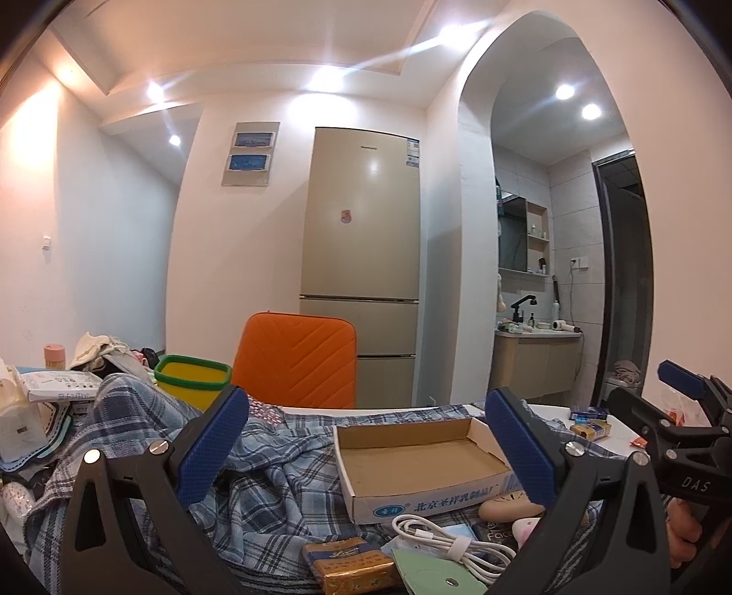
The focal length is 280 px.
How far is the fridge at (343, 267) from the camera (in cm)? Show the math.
True size ≈ 51.0 cm
Opposite edges: (302, 265), (418, 272)
Size in the image = √((418 − 302)² + (272 − 265)²) = 116 px
Depth = focal length × true size / size in the image = 280 × 51.0 / 116 = 123.1 cm
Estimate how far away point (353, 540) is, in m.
0.181
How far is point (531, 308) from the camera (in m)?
1.897
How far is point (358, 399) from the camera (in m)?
1.207
